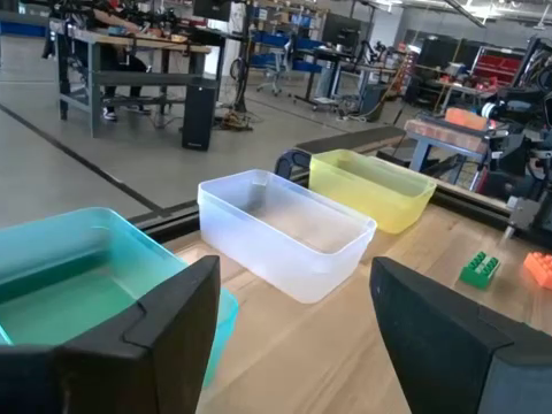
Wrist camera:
- Which sideways direction, as seen in the image, moves the gripper toward the teal bin at x=50, y=274?
= left
- To get to the teal bin at x=50, y=274 in this view, which way must the green brick at x=478, y=270 slide, left or right?
= left
